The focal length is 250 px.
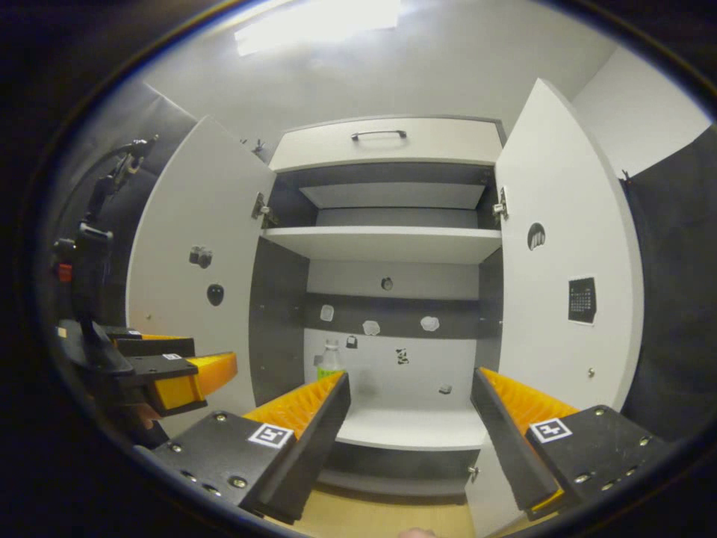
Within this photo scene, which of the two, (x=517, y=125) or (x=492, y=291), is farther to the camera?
(x=492, y=291)

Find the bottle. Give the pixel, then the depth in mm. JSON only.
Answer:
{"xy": [328, 359], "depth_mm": 472}

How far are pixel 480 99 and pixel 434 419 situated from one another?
2.134 meters

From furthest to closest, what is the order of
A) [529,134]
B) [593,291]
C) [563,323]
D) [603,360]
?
[529,134]
[563,323]
[593,291]
[603,360]

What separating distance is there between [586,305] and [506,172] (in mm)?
298

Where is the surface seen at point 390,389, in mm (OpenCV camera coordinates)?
(78, 404, 621)

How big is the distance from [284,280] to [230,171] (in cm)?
33.5

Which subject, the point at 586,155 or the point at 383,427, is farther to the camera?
the point at 383,427

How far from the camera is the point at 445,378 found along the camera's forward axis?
58.3 centimetres

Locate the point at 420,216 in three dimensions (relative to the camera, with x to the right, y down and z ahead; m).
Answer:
(0.186, -0.184, 0.694)

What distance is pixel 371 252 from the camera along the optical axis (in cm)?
58.8

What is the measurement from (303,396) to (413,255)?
1.690 ft

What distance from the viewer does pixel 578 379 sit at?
0.113 meters

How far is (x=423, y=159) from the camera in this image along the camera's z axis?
41.3 cm

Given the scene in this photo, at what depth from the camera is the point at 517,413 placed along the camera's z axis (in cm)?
7.0

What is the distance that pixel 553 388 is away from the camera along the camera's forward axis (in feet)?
0.479

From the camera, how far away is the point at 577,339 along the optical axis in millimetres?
129

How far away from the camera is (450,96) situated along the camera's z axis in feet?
4.024
